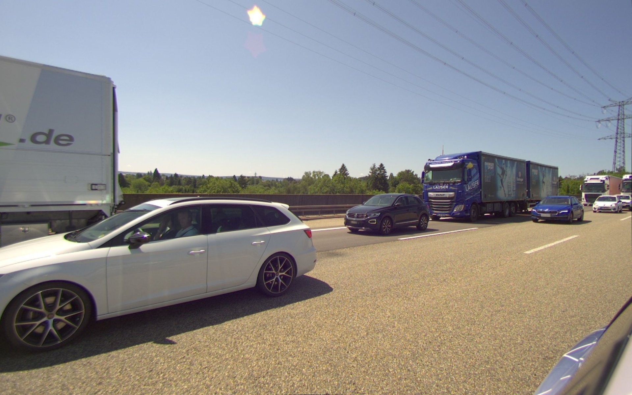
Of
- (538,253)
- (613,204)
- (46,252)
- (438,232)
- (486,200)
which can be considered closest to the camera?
(46,252)

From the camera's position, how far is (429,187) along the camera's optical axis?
1890cm

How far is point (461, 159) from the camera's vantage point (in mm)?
17691

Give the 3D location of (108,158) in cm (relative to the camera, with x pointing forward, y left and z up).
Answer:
(640, 398, 67)

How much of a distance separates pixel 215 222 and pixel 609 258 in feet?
29.8

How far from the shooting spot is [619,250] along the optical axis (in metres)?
8.76

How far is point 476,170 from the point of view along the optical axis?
60.4 ft

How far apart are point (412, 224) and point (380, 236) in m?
2.53

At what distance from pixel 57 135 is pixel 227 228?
13.3ft

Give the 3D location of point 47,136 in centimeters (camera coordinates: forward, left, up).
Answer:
(579, 469, 99)

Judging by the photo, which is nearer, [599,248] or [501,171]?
[599,248]

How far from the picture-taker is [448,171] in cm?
2008

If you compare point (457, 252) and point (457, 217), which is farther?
point (457, 217)

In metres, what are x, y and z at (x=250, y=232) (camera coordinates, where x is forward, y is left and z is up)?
(4.61, 0.86, -0.52)

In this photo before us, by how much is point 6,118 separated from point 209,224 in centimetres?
427

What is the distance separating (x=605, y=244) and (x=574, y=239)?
1.15m

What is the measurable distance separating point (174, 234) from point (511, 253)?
812cm

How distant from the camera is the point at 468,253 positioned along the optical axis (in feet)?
27.3

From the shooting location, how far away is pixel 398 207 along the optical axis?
12786 mm

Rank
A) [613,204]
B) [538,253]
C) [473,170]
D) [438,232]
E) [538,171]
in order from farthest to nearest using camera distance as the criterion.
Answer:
[613,204]
[538,171]
[473,170]
[438,232]
[538,253]

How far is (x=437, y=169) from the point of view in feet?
65.5

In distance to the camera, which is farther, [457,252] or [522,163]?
[522,163]

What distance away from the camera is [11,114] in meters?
5.48
